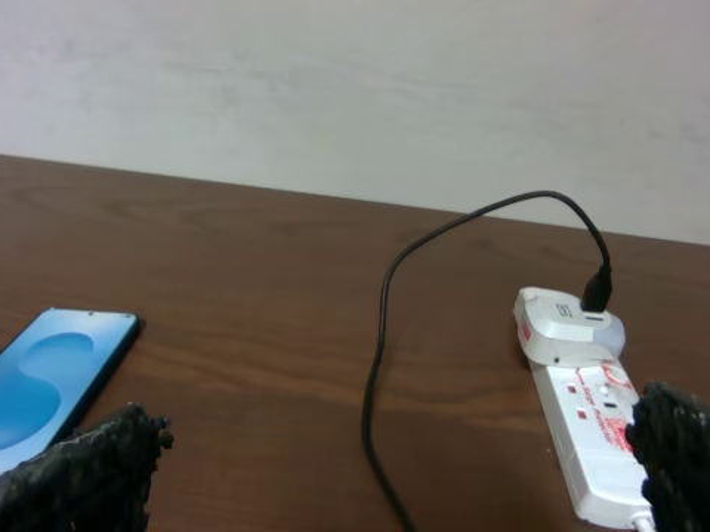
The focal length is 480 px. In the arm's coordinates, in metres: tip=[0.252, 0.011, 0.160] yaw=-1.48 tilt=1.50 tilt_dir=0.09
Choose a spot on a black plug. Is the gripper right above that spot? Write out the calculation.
Black plug: pixel (598, 290)
Going straight down, the gripper lands: below the picture
Gap right in the picture ≈ 0.164 m
Gap up in the picture ≈ 0.225 m
Picture right, in the arm's axes = (cos(yaw), sin(yaw)) = (cos(-1.48), sin(-1.48)) = (0.091, -0.996)
Picture up, in the arm's axes = (-sin(yaw), cos(yaw)) = (0.996, 0.091)
Move = gap right × picture right + gap up × picture up = 0.164 × (0.091, -0.996) + 0.225 × (0.996, 0.091) = (0.239, -0.143) m
New position = tip + move = (0.252, 0.011) + (0.239, -0.143) = (0.491, -0.132) m
Distance to move = √(0.239² + (-0.143)²) = 0.279 m
Lined up (within 0.02 m)? 0.279 ≥ 0.02, so no
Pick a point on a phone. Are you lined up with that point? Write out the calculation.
Phone: pixel (17, 411)
Going straight down, the gripper lands: below the picture
Gap right in the picture ≈ -0.200 m
Gap up in the picture ≈ 0.138 m
Picture right, in the arm's axes = (cos(yaw), sin(yaw)) = (cos(-1.48), sin(-1.48)) = (0.091, -0.996)
Picture up, in the arm's axes = (-sin(yaw), cos(yaw)) = (0.996, 0.091)
Move = gap right × picture right + gap up × picture up = -0.200 × (0.091, -0.996) + 0.138 × (0.996, 0.091) = (0.119, 0.212) m
New position = tip + move = (0.252, 0.011) + (0.119, 0.212) = (0.371, 0.223) m
Distance to move = √(0.119² + 0.212²) = 0.243 m
Lined up (within 0.02 m)? 0.243 ≥ 0.02, so no
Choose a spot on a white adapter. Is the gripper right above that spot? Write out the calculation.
White adapter: pixel (571, 339)
Going straight down, the gripper lands: below the picture
Gap right in the picture ≈ 0.146 m
Gap up in the picture ≈ 0.203 m
Picture right, in the arm's axes = (cos(yaw), sin(yaw)) = (cos(-1.48), sin(-1.48)) = (0.091, -0.996)
Picture up, in the arm's axes = (-sin(yaw), cos(yaw)) = (0.996, 0.091)
Move = gap right × picture right + gap up × picture up = 0.146 × (0.091, -0.996) + 0.203 × (0.996, 0.091) = (0.215, -0.127) m
New position = tip + move = (0.252, 0.011) + (0.215, -0.127) = (0.467, -0.116) m
Distance to move = √(0.215² + (-0.127)²) = 0.250 m
Lined up (within 0.02 m)? 0.250 ≥ 0.02, so no
